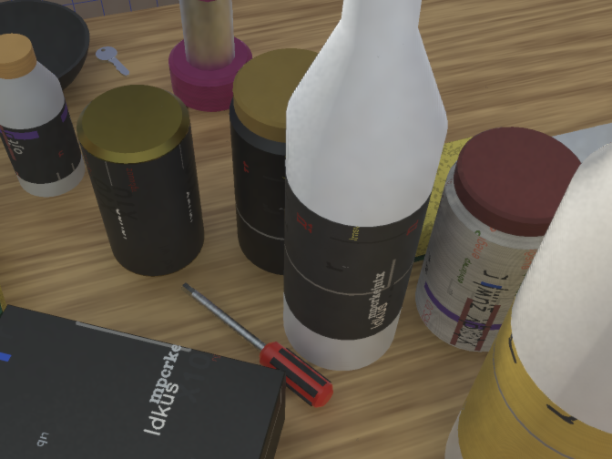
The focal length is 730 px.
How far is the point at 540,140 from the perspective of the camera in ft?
1.33

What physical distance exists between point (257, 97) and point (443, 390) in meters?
0.22

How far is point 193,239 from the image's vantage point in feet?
1.62

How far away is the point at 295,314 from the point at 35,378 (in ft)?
0.49

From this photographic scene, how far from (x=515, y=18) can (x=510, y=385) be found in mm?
485

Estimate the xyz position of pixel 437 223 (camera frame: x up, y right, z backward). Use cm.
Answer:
(0.3, 7.7, -42.6)

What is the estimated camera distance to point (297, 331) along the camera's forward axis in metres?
0.45

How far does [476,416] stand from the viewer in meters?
0.36

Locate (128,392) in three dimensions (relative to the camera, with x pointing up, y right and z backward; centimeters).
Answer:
(-8.5, -9.3, -38.3)

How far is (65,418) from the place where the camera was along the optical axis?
37.3 centimetres

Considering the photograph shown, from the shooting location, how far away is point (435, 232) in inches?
16.98

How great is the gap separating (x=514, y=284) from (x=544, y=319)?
137 mm

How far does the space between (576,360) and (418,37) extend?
0.14 m

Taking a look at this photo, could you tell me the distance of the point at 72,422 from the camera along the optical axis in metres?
0.37

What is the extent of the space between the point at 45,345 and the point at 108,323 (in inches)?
3.35

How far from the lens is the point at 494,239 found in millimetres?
384

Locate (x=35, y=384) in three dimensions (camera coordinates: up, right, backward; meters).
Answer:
(-0.082, -0.143, -0.384)

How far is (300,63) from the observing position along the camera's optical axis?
42.7cm
